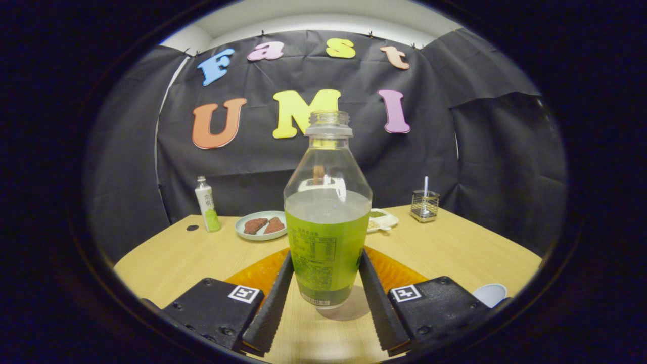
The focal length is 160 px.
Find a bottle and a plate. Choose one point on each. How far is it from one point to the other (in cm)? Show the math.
Bottle: pixel (326, 192), depth: about 9.9 cm
Plate: pixel (257, 236), depth: about 39.7 cm
Gap across the image: about 25.0 cm
Depth gap = 39.7 - 9.9 = 29.8 cm
Distance = sqrt(gap across the image^2 + depth gap^2) = sqrt(25.0^2 + 29.8^2) = 38.9 cm
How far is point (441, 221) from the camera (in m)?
0.454
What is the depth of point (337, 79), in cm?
67.9
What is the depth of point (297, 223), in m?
0.100
